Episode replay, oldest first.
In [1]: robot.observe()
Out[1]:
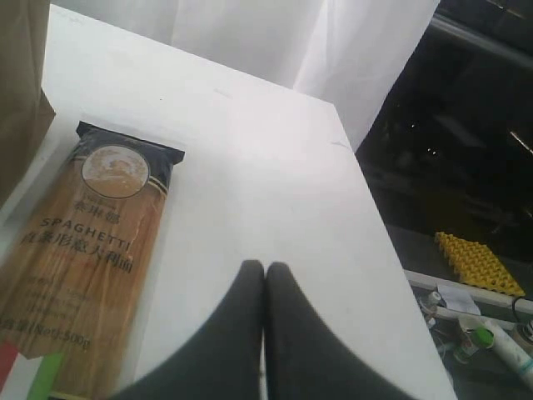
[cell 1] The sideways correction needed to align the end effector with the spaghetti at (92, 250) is 4.6 in to the left.
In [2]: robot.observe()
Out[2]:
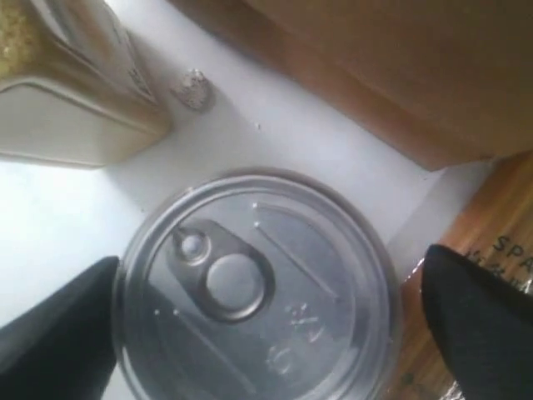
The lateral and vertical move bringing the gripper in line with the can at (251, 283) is 0.1 in to the left and 0.4 in up.
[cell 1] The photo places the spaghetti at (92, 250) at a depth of 11.1 in.
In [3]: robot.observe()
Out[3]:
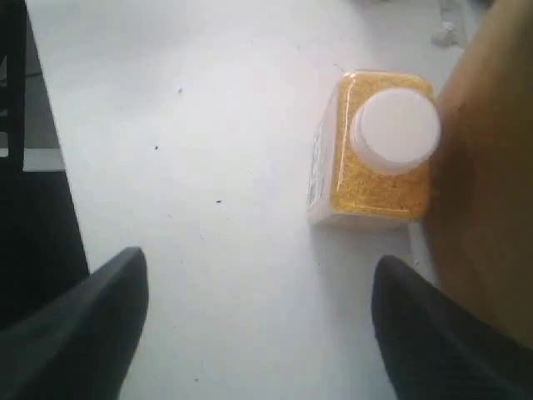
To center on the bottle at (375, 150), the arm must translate right.
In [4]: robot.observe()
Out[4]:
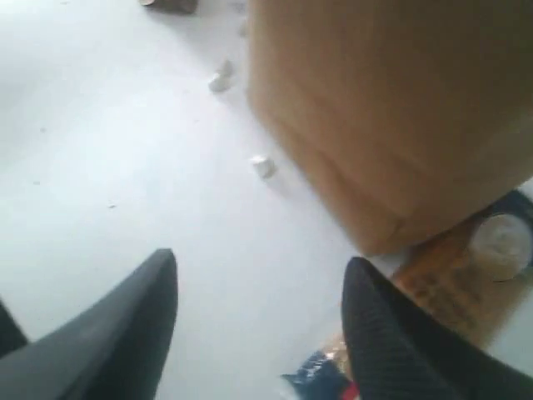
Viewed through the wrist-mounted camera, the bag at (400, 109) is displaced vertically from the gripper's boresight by 1.1 in up.
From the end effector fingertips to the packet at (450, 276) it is 11.3 in.
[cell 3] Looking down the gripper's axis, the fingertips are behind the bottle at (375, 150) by 3.9 in.
